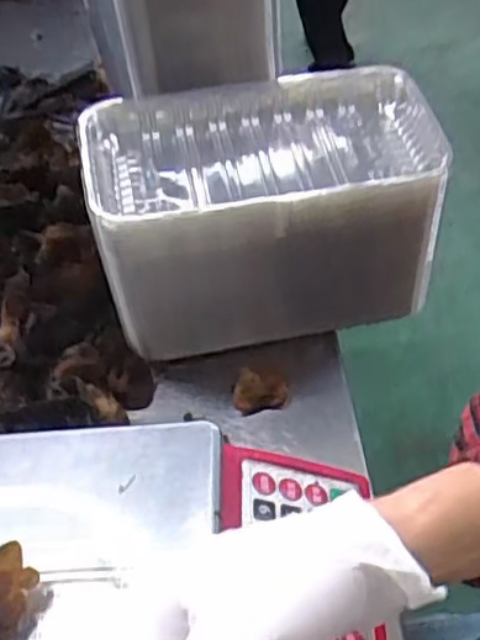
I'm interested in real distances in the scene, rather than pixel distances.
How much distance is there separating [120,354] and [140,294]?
80mm

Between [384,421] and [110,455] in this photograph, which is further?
[384,421]

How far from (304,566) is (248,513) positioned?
148 millimetres

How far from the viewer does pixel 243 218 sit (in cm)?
49.7

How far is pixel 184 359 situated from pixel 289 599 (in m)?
0.355

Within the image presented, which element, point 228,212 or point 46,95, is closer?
point 228,212

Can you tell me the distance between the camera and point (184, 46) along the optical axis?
2.362ft

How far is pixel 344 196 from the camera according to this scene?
51.0 centimetres

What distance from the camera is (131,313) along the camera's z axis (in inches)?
21.43

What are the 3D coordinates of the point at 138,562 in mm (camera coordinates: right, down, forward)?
(-52, 124, 379)

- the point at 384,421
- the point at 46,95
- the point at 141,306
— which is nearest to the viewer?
the point at 141,306

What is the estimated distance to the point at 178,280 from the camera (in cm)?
52.7

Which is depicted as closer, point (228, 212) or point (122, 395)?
point (228, 212)

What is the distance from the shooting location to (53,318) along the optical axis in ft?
1.886

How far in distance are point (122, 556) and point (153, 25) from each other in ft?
1.489

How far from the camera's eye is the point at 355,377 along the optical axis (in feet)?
4.908

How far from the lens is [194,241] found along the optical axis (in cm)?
50.4

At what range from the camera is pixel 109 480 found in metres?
0.401

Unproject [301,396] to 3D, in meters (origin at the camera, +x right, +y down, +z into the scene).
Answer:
(0.046, 0.058, 0.565)

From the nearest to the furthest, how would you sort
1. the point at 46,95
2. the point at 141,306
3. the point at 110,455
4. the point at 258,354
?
the point at 110,455 < the point at 141,306 < the point at 258,354 < the point at 46,95

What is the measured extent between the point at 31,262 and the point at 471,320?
1269 mm

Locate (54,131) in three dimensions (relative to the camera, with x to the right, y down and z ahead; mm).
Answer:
(-205, -206, 908)

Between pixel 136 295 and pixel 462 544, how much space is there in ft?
1.005
